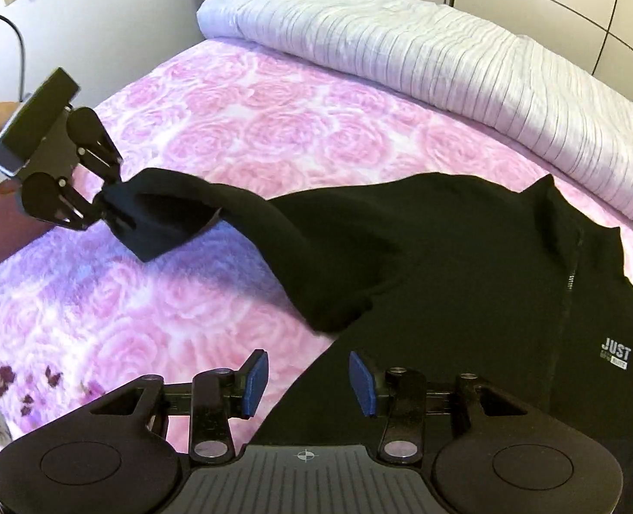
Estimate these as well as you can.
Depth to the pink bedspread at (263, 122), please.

41.3 centimetres

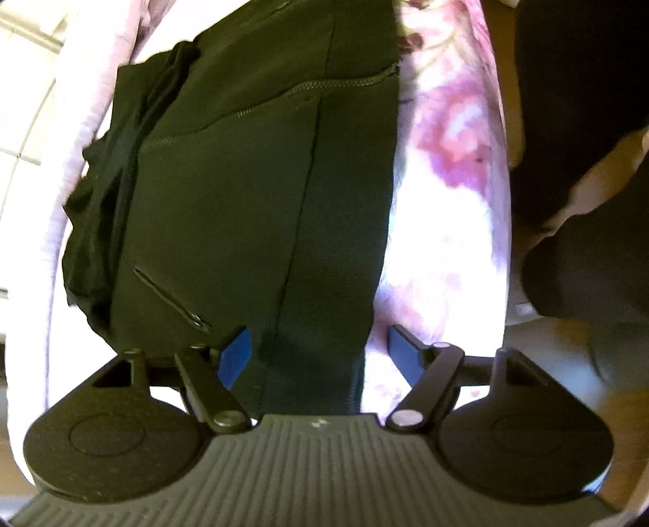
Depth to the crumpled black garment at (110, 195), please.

32.9 centimetres

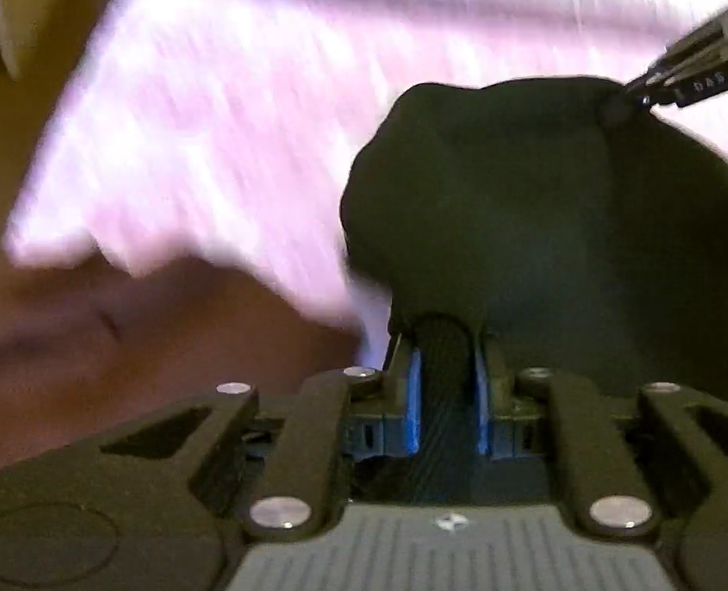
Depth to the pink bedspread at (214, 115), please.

55.2 centimetres

